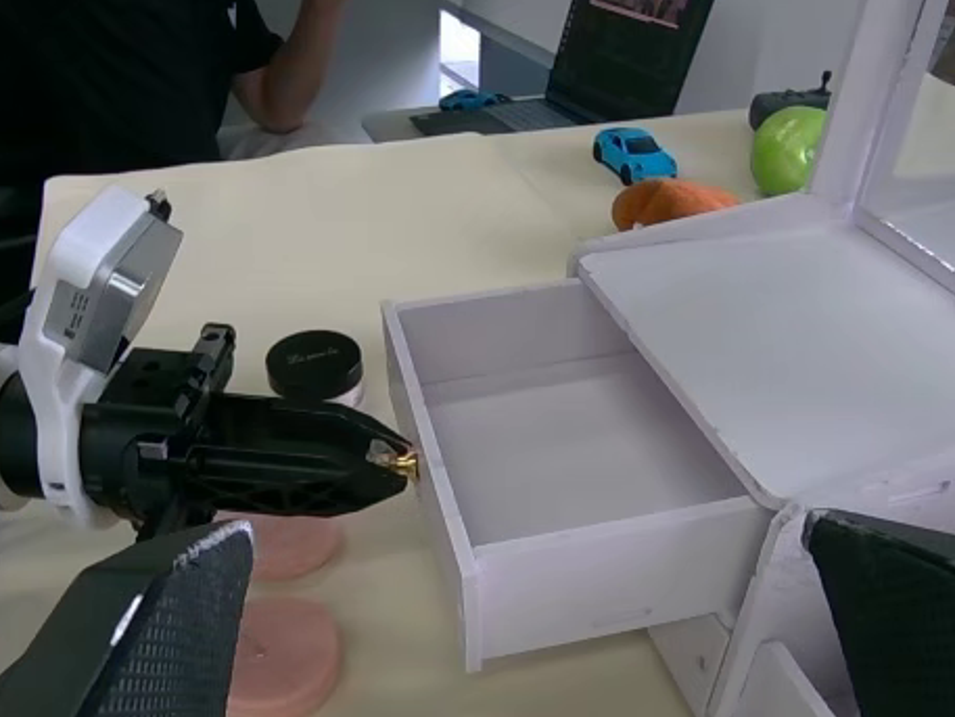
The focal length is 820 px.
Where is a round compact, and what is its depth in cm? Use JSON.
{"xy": [316, 366], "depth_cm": 44.5}
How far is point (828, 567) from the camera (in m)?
0.100
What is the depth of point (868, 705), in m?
0.090
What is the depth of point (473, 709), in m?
0.312
